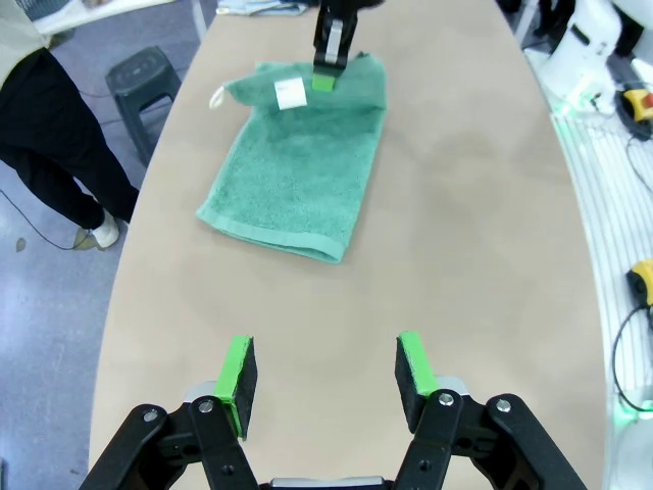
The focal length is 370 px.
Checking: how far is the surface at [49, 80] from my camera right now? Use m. ~0.632 m.
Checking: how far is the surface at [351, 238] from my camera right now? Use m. ~0.411 m.
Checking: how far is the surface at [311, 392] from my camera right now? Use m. ~0.345 m.
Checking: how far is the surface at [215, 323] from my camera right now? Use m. ~0.373 m.
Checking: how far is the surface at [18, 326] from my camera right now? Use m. ~1.241 m.
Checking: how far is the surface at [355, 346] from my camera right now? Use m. ~0.362 m.
